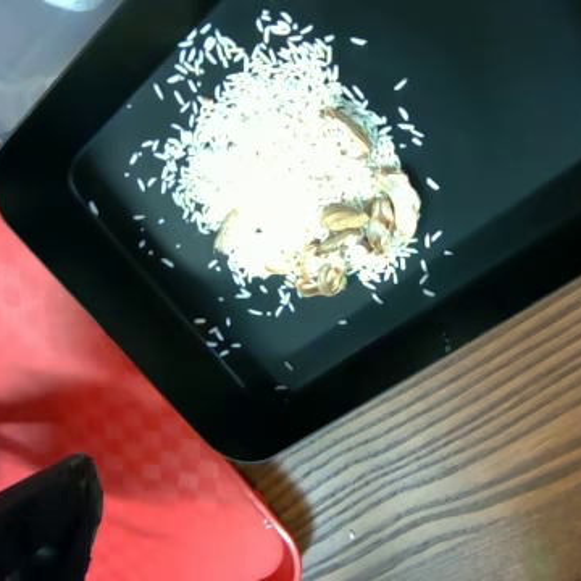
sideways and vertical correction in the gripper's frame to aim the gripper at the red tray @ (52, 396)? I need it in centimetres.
Left: 18.4 cm, down: 12.1 cm.
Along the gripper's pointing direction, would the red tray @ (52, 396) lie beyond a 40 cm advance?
No.
